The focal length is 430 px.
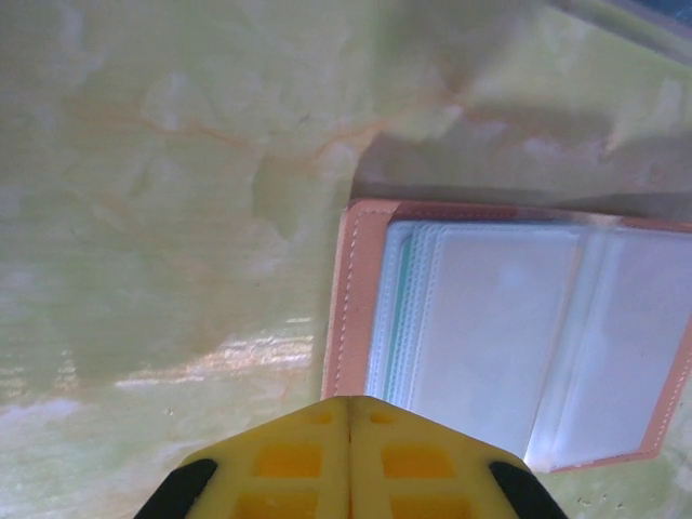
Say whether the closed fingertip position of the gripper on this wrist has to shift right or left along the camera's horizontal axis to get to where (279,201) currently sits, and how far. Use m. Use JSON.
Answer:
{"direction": "left", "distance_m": 0.017}

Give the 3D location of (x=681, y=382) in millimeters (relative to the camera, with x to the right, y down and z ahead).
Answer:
(139, 51, 174)

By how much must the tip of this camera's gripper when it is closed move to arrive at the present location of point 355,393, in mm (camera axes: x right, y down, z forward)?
(2, 10, 31)

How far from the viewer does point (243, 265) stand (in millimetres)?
106

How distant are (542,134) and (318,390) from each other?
0.340ft

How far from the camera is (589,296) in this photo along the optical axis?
0.143m

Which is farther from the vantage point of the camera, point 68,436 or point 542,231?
point 542,231

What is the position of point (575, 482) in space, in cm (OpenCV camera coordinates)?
(11.0, 10.7, 20.1)

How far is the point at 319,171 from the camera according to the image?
4.17 inches

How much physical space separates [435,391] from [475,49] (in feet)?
0.318

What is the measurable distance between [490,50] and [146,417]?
0.133 metres

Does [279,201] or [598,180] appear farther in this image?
[598,180]

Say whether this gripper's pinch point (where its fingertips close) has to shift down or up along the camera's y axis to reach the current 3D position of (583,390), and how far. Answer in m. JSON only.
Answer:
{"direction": "down", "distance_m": 0.019}

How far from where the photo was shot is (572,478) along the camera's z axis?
0.198 metres

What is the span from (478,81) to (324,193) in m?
0.053

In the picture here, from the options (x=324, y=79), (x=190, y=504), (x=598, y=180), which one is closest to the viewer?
(x=190, y=504)

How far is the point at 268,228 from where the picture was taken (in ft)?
0.345

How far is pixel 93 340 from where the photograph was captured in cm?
9.7

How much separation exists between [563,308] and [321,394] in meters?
0.080

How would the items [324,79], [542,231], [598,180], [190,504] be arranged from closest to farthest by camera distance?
[190,504], [324,79], [542,231], [598,180]

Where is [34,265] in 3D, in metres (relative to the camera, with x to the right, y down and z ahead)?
(-0.065, 0.001, 0.088)

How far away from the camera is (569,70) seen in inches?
5.01

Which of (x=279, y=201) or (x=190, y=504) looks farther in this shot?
(x=279, y=201)

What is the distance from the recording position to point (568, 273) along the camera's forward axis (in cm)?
13.0

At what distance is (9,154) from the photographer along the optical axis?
0.081 m

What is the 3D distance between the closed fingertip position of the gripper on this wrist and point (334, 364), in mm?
29

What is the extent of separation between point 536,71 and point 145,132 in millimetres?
107
